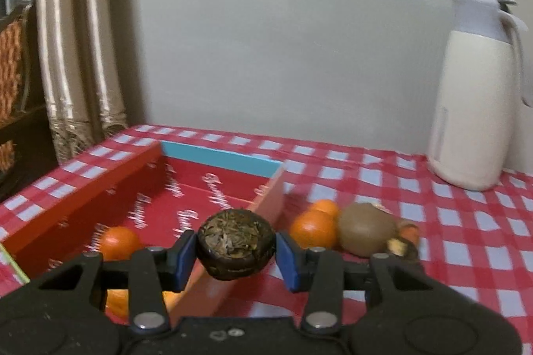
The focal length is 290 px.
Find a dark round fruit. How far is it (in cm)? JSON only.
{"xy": [235, 244], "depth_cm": 12.1}
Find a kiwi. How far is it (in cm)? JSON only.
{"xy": [366, 229], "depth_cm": 22.9}
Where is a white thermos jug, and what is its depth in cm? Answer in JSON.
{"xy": [478, 97], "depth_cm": 26.3}
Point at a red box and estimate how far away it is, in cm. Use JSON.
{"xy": [181, 193], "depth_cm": 35.6}
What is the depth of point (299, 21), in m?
0.451
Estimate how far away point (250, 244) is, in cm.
12.2
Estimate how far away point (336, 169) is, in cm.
39.1
